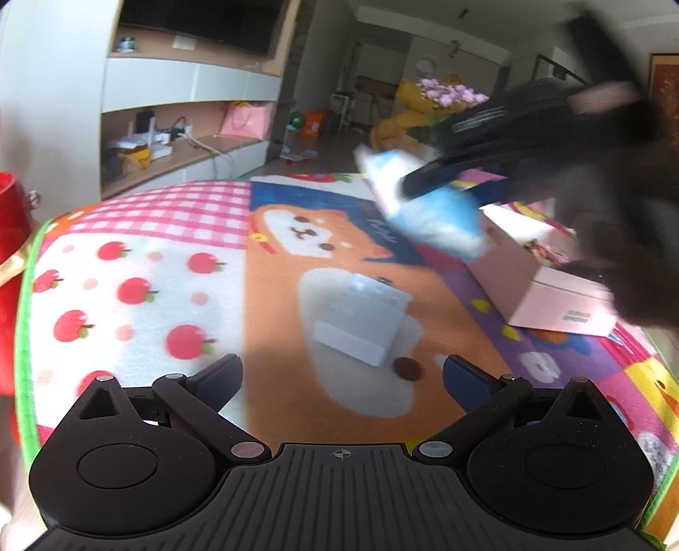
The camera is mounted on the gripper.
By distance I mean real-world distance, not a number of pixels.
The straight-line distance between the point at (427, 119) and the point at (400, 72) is 15.9 ft.
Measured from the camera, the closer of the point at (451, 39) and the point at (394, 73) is the point at (451, 39).
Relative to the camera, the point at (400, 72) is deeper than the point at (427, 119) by 12.1 ft.
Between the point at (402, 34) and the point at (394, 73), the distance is 2.7 ft.
